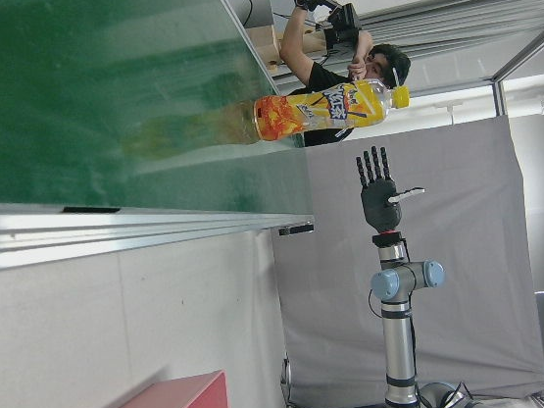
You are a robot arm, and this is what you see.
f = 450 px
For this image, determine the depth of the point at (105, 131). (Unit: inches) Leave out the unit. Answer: 8.7
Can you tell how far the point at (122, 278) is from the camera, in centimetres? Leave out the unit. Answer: 62.4
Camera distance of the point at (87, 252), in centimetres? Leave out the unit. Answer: 19.3
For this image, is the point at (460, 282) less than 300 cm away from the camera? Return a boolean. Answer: True
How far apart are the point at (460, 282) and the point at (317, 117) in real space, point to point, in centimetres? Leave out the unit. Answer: 124.9
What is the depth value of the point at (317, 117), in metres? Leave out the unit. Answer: 0.653
